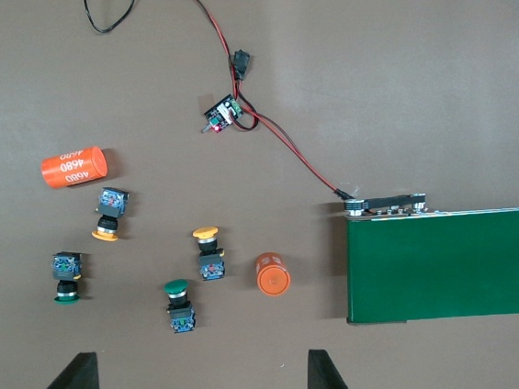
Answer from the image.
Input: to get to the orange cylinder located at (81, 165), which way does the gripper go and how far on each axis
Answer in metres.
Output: 0.199 m to the left, 0.115 m up, 0.350 m forward.
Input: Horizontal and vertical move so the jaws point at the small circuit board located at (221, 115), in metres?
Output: 0.000 m to the right, 0.191 m up.
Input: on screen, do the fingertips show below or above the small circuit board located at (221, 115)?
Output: Below.
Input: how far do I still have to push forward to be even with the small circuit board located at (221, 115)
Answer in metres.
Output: 0.377 m.
